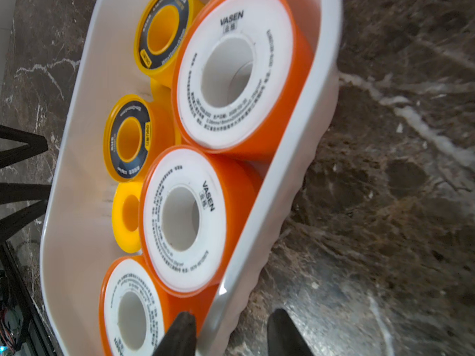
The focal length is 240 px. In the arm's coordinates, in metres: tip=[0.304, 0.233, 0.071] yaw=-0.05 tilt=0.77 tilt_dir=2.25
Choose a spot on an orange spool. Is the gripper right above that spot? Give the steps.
Orange spool: at (138, 313)
Where the gripper would land: (232, 322)
Error right in the picture ~ -0.081 m
Error up in the picture ~ -0.021 m, after correcting for the viewing angle (in raw pixels, the point is above the landing spot)
Picture right, in the arm's axes = (cos(yaw), sin(yaw)) = (cos(-0.05), sin(-0.05)) = (0.999, -0.050)
Picture up, in the arm's axes = (-sin(yaw), cos(yaw)) = (0.050, 0.999)
Move = error right * picture right + error up * picture up = -0.081 * (0.999, -0.050) + (-0.021) * (0.050, 0.999) = (-0.082, -0.017) m
Target = tip + move = (0.304, 0.233) + (-0.082, -0.017) = (0.222, 0.216) m
Length of the move = sqrt((-0.082)**2 + (-0.017)**2) = 0.084 m
Lined up (within 0.02 m)? 0.084 >= 0.02, so no
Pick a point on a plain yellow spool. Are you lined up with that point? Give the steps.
Plain yellow spool: at (129, 191)
Where the gripper would land: (232, 322)
Error right in the picture ~ -0.119 m
Error up in the picture ~ 0.053 m
Picture right, in the arm's axes = (cos(yaw), sin(yaw)) = (cos(-0.05), sin(-0.05)) = (0.999, -0.050)
Picture up, in the arm's axes = (-sin(yaw), cos(yaw)) = (0.050, 0.999)
Move = error right * picture right + error up * picture up = -0.119 * (0.999, -0.050) + 0.053 * (0.050, 0.999) = (-0.116, 0.059) m
Target = tip + move = (0.304, 0.233) + (-0.116, 0.059) = (0.188, 0.292) m
Length of the move = sqrt((-0.116)**2 + 0.059**2) = 0.130 m
Lined up (within 0.02 m)? 0.130 >= 0.02, so no
